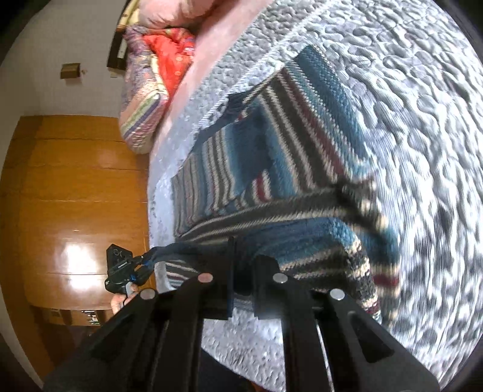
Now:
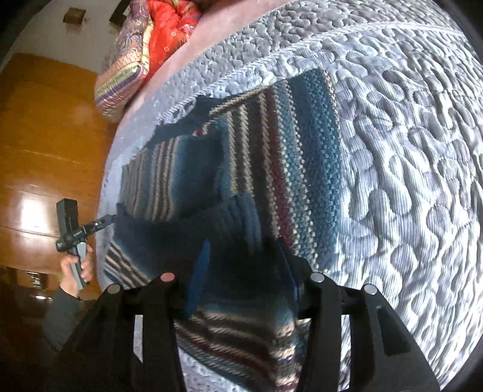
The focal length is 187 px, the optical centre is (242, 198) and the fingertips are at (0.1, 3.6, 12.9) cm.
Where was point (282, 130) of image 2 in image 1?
[302, 88]
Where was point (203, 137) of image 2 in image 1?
[245, 119]
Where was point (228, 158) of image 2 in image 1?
[271, 123]
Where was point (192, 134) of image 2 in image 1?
[235, 121]
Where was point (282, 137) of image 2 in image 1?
[303, 93]
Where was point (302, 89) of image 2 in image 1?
[304, 60]
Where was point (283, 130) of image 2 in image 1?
[302, 88]
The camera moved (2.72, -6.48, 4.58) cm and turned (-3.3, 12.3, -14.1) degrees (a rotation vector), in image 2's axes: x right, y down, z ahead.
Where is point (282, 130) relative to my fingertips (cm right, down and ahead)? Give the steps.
In image 1: (302, 88)
Lens distortion: too large to triangulate
Estimated depth ≈ 13.6 cm
Right of the camera ≈ 3.2 cm
Down from the camera ≈ -5.3 cm
Offset = (right, down, depth) - fingertips = (3.2, -5.3, 13.6) - (0.1, 3.6, 12.9) = (3.1, -8.9, 0.7) cm
Between the fingers? no
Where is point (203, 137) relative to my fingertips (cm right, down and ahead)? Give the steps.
In image 1: (245, 119)
Lens distortion: too large to triangulate
Estimated depth ≈ 21.5 cm
Right of the camera ≈ -4.7 cm
Down from the camera ≈ -7.4 cm
Offset = (right, down, depth) - fingertips = (-4.7, -7.4, 21.5) - (0.1, 3.6, 12.9) = (-4.8, -11.0, 8.6) cm
Between the fingers? no
